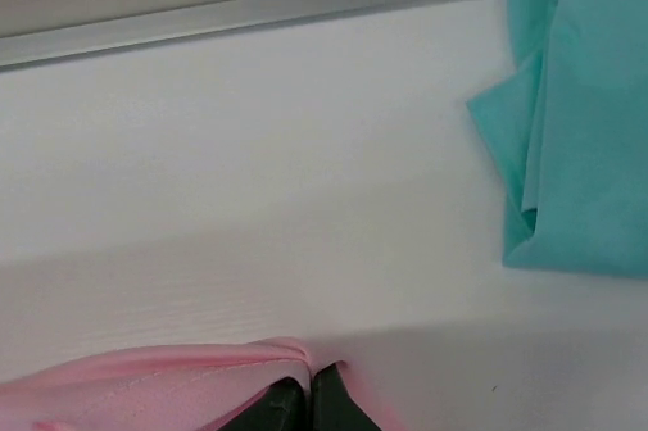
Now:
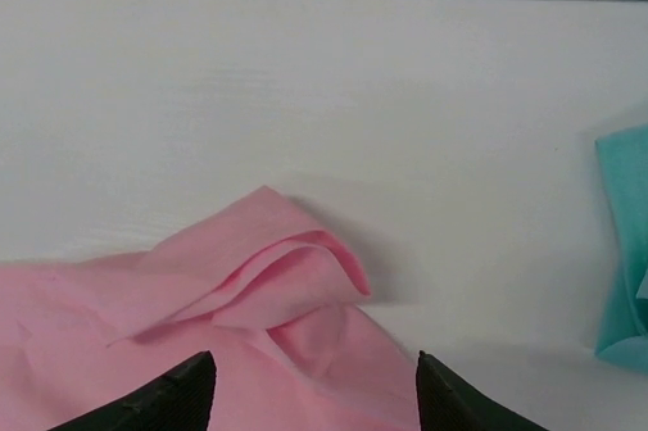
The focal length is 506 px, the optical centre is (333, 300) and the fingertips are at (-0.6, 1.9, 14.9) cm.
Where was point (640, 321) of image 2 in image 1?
[529, 228]
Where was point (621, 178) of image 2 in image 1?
[490, 126]
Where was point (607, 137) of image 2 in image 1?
[473, 98]
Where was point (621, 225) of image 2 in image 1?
[498, 160]
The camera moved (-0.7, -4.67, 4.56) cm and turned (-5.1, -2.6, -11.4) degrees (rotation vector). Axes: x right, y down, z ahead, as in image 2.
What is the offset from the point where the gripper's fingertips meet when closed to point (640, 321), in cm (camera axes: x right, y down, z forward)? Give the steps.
In image 1: (529, 228)
Lens distortion: small
Without the rotation = (529, 228) rotated by (5.1, 2.6, 11.4) degrees = (574, 224)
Shift in y = 224 − 321 = -97 px
Pixels from centre = 224 − 300 = -76 px
Depth = (focal length × move down − pixels from centre × move ahead) / shift = (506 × (-4.67) − (-76) × 4.56) / (-97) = (-2363.02 − (-346.56)) / (-97) = -2016.46 / (-97) = 20.8 cm
Right of the camera = (x − centre x) × depth / focal length = (640 − 333) × 20.8 / 506 = 12.6 cm
Down from the camera = (y − centre y) × depth / focal length = (321 − 300) × 20.8 / 506 = 0.9 cm
From the fingertips = (right, down, depth) − fingertips = (12.6, 0.9, 20.8) − (-0.6, 1.9, 14.9) = (13.2, -1.0, 5.9) cm
Is that point where the fingertips would close? no
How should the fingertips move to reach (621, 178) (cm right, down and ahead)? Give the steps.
In image 1: (490, 126)
Lens distortion: small
Without the rotation = (490, 126) rotated by (5.1, 2.6, 11.4) degrees = (559, 110)
Shift in y = 110 − 178 = -68 px
Pixels from centre = 110 − 300 = -190 px
Depth = (focal length × move down − pixels from centre × move ahead) / shift = (506 × (-4.67) − (-190) × 4.56) / (-68) = (-2363.02 − (-866.4)) / (-68) = -1496.62 / (-68) = 22.0 cm
Right of the camera = (x − centre x) × depth / focal length = (621 − 333) × 22.0 / 506 = 12.5 cm
Down from the camera = (y − centre y) × depth / focal length = (178 − 300) × 22.0 / 506 = -5.3 cm
From the fingertips = (right, down, depth) − fingertips = (12.5, -5.3, 22.0) − (-0.6, 1.9, 14.9) = (13.1, -7.2, 7.1) cm
Is that point where the fingertips would close? no
